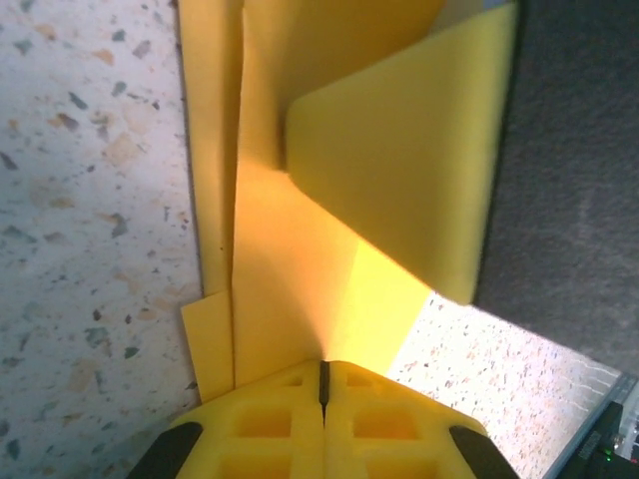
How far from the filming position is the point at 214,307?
2.86 inches

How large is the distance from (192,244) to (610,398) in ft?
1.58

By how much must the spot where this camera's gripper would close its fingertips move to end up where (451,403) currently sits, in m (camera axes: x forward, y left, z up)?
(0.056, -0.050, -0.029)

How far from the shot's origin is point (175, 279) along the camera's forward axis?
6.7 centimetres

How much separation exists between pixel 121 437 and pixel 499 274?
0.07m

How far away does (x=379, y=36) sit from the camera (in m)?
0.09

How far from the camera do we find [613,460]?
32.2 cm

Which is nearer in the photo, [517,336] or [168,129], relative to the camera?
[168,129]

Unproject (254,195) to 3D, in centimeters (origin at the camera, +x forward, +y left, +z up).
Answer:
(7.4, 1.2, 0.8)

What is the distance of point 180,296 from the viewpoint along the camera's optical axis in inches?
2.70

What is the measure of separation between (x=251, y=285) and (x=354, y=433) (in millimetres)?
33

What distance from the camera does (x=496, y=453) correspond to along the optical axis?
2.17 inches

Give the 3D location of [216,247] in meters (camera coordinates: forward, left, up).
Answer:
(0.071, 0.019, -0.002)

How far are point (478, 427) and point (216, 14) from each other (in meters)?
0.08

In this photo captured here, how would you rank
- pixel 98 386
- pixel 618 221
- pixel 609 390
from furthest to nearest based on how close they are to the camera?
pixel 609 390, pixel 98 386, pixel 618 221

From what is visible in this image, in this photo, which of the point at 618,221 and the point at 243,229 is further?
the point at 243,229

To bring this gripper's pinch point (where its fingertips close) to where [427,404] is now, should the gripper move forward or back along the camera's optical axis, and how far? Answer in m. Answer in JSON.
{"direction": "back", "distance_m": 0.025}

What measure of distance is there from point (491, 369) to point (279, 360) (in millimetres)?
124

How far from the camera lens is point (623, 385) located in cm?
42.7

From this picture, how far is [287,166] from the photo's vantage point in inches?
3.02

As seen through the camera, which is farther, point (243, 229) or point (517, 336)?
point (517, 336)

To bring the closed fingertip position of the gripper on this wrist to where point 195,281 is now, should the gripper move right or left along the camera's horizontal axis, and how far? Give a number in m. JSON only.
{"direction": "left", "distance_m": 0.024}

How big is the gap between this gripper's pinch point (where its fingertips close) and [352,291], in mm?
23

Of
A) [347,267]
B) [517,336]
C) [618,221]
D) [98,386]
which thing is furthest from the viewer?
[517,336]

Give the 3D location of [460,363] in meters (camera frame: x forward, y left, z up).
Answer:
(0.148, -0.054, -0.048)

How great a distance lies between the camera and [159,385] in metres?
0.07
